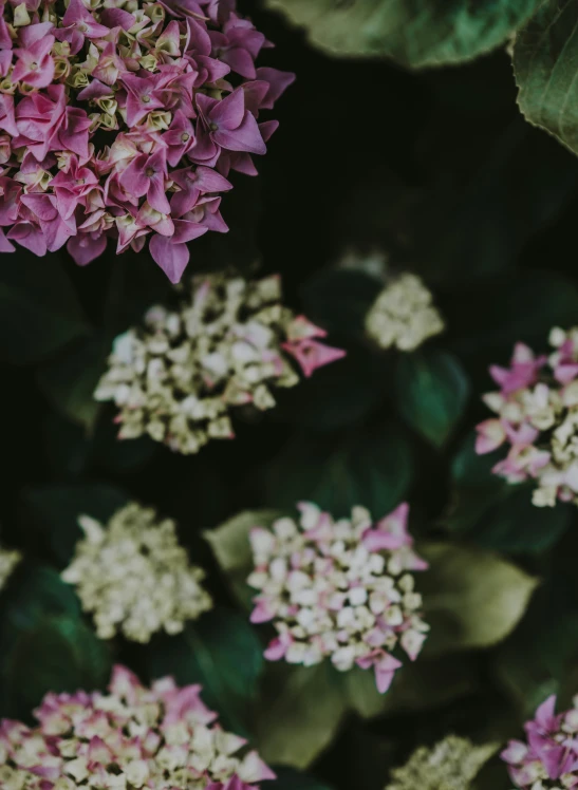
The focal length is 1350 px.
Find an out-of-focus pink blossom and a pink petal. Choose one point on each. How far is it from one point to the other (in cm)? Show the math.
Out-of-focus pink blossom: pixel (339, 589), depth ≈ 58.4 cm
Pink petal: pixel (169, 257), depth ≈ 53.4 cm
Offset across the image ≈ 15.5 cm
Depth offset = 58.4 - 53.4 = 5.0 cm
Total distance = √(offset across the image² + depth offset²) = √(15.5² + 5.0²) = 16.3 cm
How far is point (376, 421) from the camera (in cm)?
70.1
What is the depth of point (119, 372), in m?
0.600
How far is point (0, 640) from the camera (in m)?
0.672
